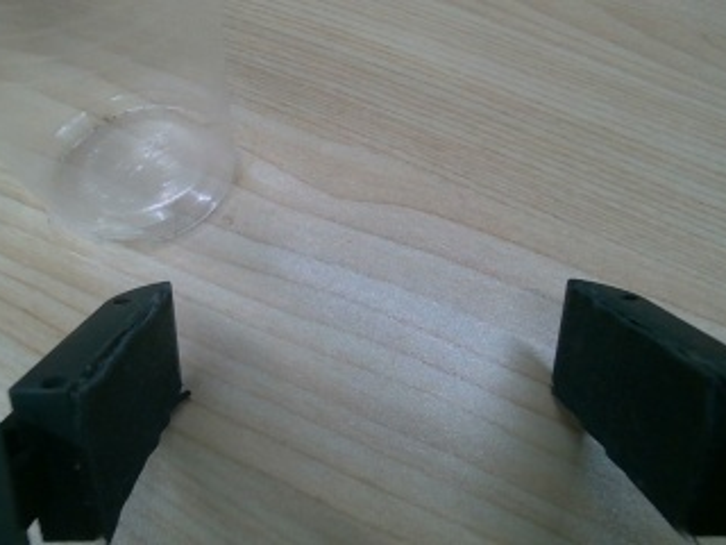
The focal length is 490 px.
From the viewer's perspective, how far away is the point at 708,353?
66 mm

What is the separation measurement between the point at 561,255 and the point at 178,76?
116mm

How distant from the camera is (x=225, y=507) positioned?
0.090 meters

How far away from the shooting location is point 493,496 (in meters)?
0.095

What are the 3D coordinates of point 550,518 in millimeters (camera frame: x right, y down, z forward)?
(34, 46, 94)

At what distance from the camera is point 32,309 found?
105 millimetres

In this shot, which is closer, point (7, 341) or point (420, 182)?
point (7, 341)

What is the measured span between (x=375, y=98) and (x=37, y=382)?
11.8cm

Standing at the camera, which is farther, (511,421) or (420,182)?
(420,182)

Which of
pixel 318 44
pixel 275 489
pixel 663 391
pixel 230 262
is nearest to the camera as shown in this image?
pixel 663 391

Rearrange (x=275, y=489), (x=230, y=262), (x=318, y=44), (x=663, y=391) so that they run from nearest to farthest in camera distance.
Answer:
(x=663, y=391), (x=275, y=489), (x=230, y=262), (x=318, y=44)

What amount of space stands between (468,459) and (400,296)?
3.7cm

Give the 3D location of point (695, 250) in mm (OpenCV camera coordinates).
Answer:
(81, -5, 126)

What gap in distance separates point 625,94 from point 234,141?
0.116 meters

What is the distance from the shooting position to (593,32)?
167 mm

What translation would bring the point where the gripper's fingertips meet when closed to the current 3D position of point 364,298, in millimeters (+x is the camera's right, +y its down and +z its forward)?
(0, -1, 0)

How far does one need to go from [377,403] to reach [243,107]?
92 mm

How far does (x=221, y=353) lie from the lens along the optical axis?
10.4 centimetres

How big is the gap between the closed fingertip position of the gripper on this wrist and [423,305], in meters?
0.014

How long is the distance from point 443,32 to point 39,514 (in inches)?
6.46

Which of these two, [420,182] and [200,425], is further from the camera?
[420,182]

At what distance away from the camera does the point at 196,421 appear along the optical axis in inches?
3.80

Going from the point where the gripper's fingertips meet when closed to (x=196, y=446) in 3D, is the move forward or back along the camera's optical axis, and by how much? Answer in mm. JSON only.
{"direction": "back", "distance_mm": 18}

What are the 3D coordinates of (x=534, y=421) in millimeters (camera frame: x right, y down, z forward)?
(34, 30, 102)

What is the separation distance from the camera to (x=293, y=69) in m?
0.149

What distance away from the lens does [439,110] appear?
0.144 metres

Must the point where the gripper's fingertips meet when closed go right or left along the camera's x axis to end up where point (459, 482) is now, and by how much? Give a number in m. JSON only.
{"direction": "right", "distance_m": 0.018}
